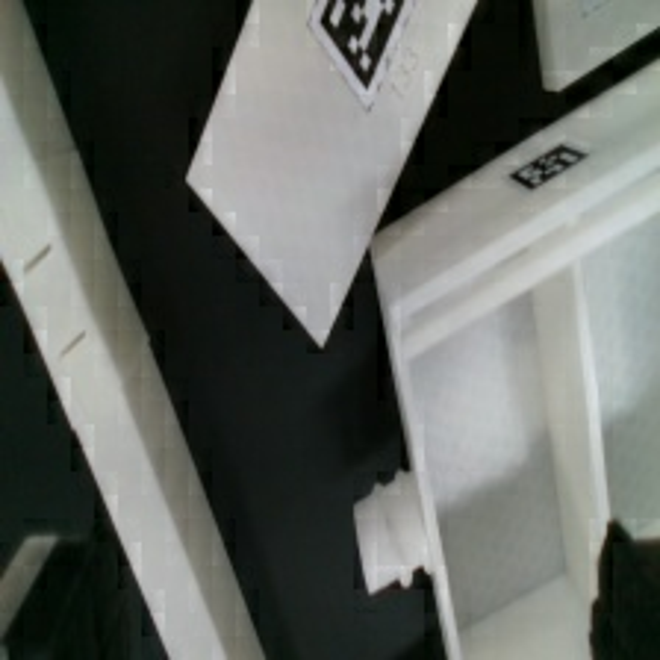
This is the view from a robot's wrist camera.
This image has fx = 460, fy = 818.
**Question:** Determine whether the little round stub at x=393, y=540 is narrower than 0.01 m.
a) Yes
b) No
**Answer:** b

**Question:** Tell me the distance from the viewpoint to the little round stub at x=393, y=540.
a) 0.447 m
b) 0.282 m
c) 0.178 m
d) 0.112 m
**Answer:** c

